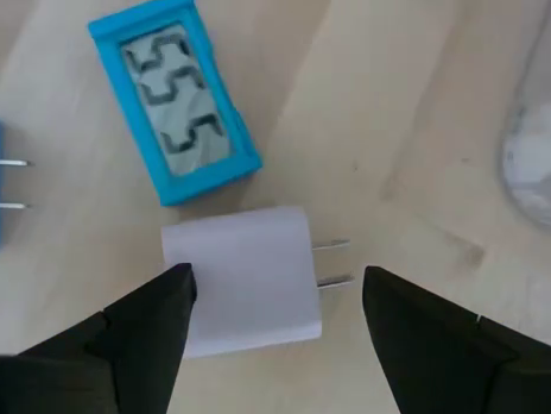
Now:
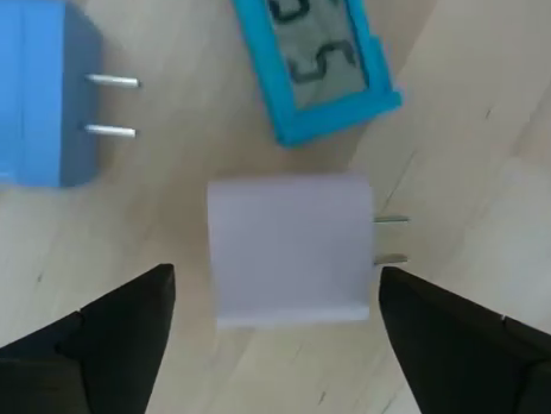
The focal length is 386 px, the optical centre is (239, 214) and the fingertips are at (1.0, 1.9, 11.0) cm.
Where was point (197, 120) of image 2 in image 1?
[95, 194]
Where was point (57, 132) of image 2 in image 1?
out of view
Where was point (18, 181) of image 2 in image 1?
out of view
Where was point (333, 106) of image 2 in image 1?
[205, 170]
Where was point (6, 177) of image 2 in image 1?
out of view
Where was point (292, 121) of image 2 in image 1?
[168, 185]
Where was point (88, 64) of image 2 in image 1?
out of view
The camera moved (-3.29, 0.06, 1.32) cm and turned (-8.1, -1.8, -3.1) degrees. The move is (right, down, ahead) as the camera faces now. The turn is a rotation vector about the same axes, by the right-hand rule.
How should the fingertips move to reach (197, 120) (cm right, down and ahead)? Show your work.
In image 1: (95, 194)
Lens distortion: small
With the camera's turn undone = (95, 194) rotated by (8.1, 1.8, 3.1) degrees = (109, 132)
Parallax in x = 109 - 197 = -88 px
Pixels from centre = 109 - 239 = -130 px
Depth = (focal length * move right - pixels from centre * move ahead) / parallax = (386 * (-3.29) - (-130) * 1.32) / (-88) = (-1269.94 - (-171.6)) / (-88) = -1098.34 / (-88) = 12.5 cm
Right of the camera = (x - centre x) * depth / focal length = (197 - 239) * 12.5 / 386 = -1.4 cm
Down from the camera = (y - centre y) * depth / focal length = (120 - 214) * 12.5 / 386 = -3.0 cm
Offset = (right, down, depth) - fingertips = (-1.4, -3.0, 12.5) - (1.0, 1.9, 11.0) = (-2.4, -4.9, 1.5) cm
Between the fingers? no
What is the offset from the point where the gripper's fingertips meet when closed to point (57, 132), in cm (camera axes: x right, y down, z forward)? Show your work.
In image 1: out of view, so can't triangulate
Depth ≈ 9.1 cm
Right of the camera = (x - centre x) * depth / focal length = (57 - 239) * 9.1 / 386 = -4.3 cm
Down from the camera = (y - centre y) * depth / focal length = (132 - 214) * 9.1 / 386 = -1.9 cm
Offset = (right, down, depth) - fingertips = (-4.3, -1.9, 9.1) - (1.0, 1.9, 11.0) = (-5.3, -3.8, -1.9) cm
Between the fingers? no
